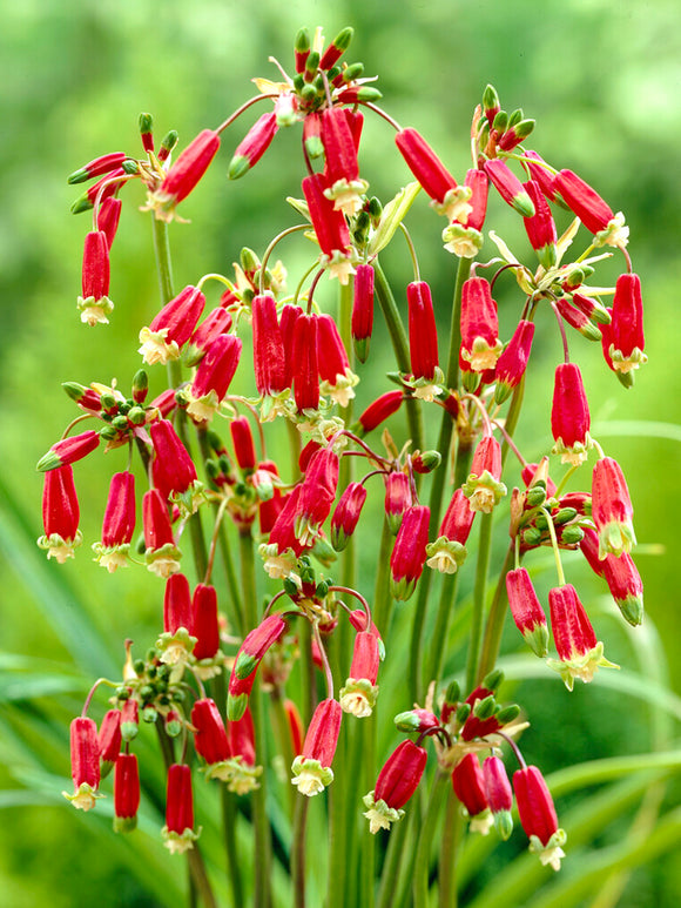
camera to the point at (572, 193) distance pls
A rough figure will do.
Approx. 17 inches.

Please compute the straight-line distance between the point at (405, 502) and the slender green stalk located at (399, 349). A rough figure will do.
Approx. 2 inches.

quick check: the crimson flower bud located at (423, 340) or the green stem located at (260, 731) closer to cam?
The crimson flower bud.

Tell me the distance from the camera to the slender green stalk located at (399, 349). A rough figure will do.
Approx. 18 inches.

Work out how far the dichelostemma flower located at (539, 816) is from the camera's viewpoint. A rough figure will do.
Approx. 18 inches.

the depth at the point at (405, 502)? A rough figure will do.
Approx. 17 inches.

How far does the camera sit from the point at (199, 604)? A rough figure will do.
Approx. 19 inches.

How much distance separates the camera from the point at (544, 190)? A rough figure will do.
Approx. 17 inches.

